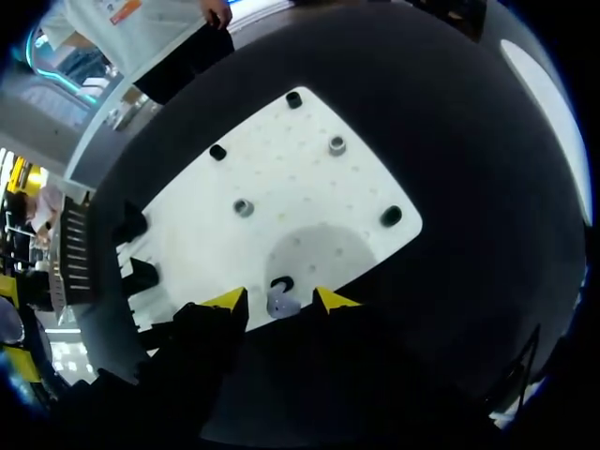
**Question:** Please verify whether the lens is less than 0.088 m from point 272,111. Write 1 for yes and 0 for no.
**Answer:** 0

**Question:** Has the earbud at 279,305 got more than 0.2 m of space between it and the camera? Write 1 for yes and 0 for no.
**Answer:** 0

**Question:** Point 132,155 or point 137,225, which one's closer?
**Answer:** Going with point 137,225.

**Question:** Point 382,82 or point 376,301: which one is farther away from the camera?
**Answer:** Point 382,82.

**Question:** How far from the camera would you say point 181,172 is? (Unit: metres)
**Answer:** Depth: 0.183 m.

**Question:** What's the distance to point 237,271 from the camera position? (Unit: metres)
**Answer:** I'd estimate 0.136 m.

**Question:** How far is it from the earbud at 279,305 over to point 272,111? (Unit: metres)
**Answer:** They're about 0.154 m apart.

